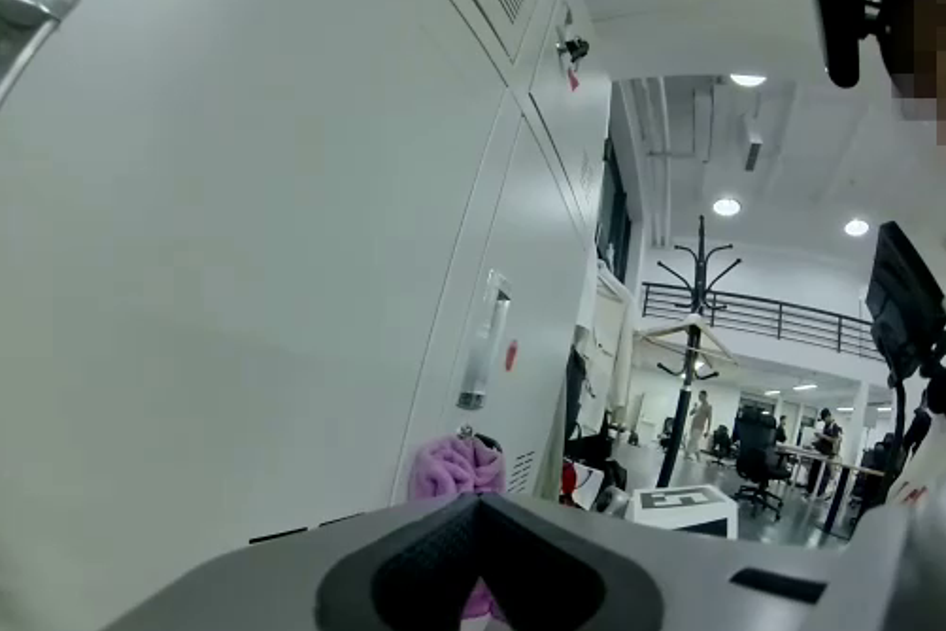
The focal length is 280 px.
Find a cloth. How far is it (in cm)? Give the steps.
Pixel: (448, 465)
Endpoints: (411, 470), (504, 461)
Size in the image = √((504 − 411)² + (470 − 461)²) = 93 px
Real size ≈ 6.2 cm
Depth = focal length × real size ÷ size in the image = 280 × 6.2 ÷ 93 = 18.7 cm
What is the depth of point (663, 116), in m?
2.722
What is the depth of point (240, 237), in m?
0.077
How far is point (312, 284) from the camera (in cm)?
10.4
